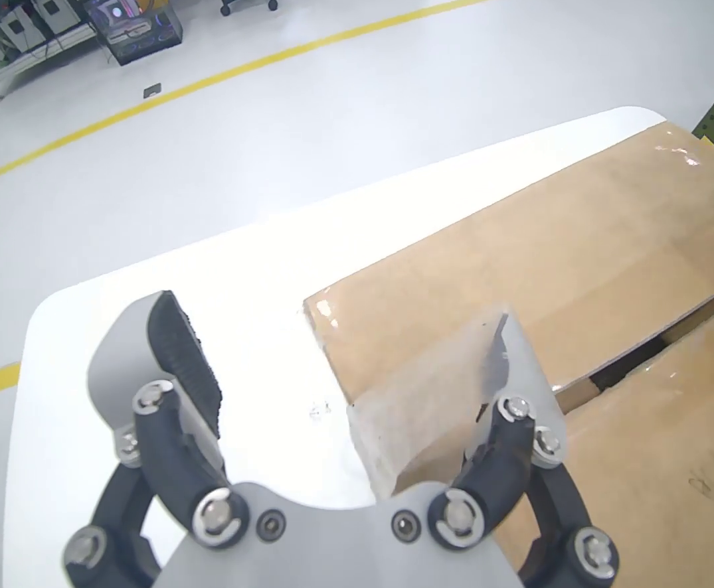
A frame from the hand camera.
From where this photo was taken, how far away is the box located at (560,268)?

About 19.1 centimetres.

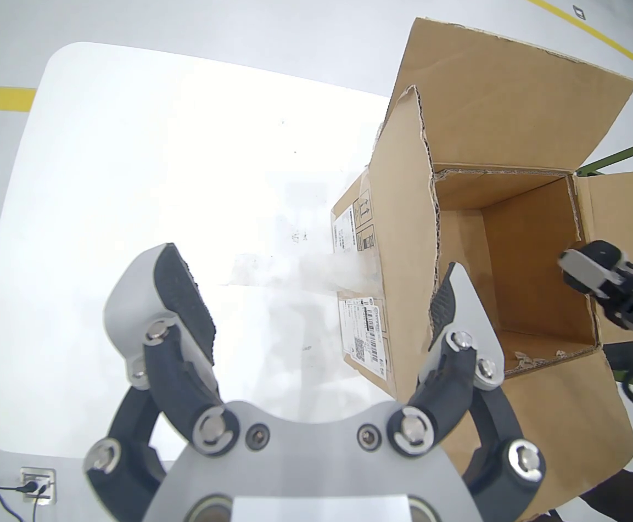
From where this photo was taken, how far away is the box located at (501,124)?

About 25.5 centimetres.

